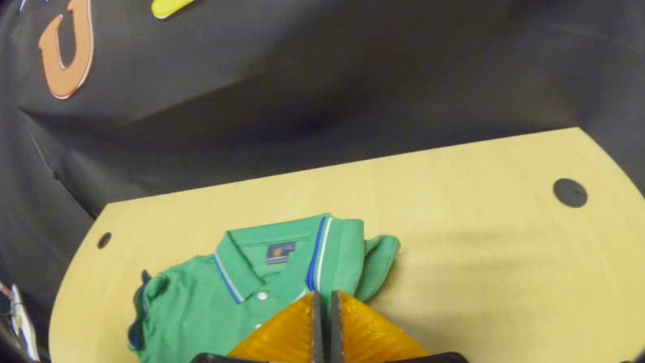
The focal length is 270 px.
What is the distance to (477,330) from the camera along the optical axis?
0.528ft

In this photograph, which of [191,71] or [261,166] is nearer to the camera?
[191,71]

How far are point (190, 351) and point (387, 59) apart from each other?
44.5 cm

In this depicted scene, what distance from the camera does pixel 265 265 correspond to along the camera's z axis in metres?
0.27

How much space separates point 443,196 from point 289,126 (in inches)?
9.86

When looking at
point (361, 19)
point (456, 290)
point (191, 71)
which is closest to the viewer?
point (456, 290)

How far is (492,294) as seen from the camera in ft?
0.60

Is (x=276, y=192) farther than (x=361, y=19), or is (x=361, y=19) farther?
(x=276, y=192)

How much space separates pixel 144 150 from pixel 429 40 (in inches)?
22.24

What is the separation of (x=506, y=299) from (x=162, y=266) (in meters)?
0.43

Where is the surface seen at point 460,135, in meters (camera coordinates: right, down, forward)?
(0.212, -0.081, 0.355)

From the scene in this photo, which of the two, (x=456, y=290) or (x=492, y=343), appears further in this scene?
(x=456, y=290)

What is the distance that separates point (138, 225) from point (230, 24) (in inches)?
16.66

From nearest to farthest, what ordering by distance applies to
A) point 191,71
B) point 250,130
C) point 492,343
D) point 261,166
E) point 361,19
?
point 492,343 < point 361,19 < point 191,71 < point 250,130 < point 261,166

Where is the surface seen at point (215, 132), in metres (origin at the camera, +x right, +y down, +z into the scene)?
(-0.184, -0.095, 0.414)

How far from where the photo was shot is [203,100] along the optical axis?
0.36 m

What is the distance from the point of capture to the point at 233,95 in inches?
13.88

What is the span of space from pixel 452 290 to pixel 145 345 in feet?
1.19

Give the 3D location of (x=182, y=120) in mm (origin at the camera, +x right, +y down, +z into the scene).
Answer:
(-246, -120, 396)

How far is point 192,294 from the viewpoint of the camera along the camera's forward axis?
25.4 cm

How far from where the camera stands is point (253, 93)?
0.35 meters

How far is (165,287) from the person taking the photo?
0.27 meters

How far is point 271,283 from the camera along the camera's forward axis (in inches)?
9.74
